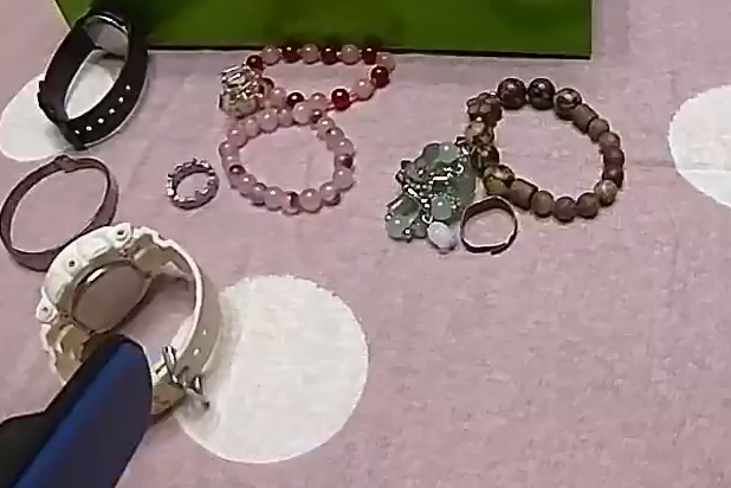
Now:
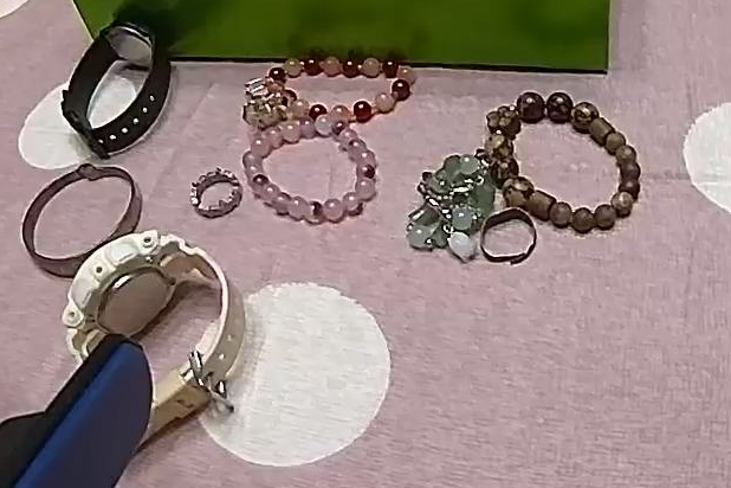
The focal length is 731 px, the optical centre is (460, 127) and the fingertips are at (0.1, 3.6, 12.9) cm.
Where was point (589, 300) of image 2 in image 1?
[571, 290]
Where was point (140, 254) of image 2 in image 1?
[113, 247]
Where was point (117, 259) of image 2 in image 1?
[90, 253]
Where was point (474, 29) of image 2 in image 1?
[453, 14]
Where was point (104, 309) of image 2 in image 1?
[78, 304]
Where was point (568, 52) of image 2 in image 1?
[548, 37]
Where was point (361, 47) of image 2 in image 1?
[339, 34]
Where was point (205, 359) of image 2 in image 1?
[179, 354]
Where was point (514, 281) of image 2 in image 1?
[494, 272]
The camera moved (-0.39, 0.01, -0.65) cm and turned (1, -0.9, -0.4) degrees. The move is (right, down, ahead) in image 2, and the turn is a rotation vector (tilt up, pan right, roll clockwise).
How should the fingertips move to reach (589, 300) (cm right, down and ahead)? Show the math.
Same point in image 1: (571, 290)
Lens distortion: small
Corrected for the turn = (571, 290) rotated by (-1, 0.9, 0.4) degrees = (582, 305)
Shift in x = 582 - 589 = -7 px, too small to triangulate
Depth by eye ≈ 23.9 cm
Right of the camera ≈ 4.4 cm
Down from the camera ≈ 5.8 cm
From the fingertips = (right, down, depth) - fingertips = (4.4, 5.8, 23.9) - (0.1, 3.6, 12.9) = (4.3, 2.2, 11.0) cm
Between the fingers? no
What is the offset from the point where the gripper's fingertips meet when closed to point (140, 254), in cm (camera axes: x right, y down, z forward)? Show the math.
Same point in image 1: (113, 247)
Lens distortion: too large to triangulate
Depth by eye ≈ 22.7 cm
Right of the camera ≈ -10.8 cm
Down from the camera ≈ 4.3 cm
From the fingertips = (right, down, depth) - fingertips = (-10.8, 4.3, 22.7) - (0.1, 3.6, 12.9) = (-10.9, 0.7, 9.8) cm
Between the fingers? no
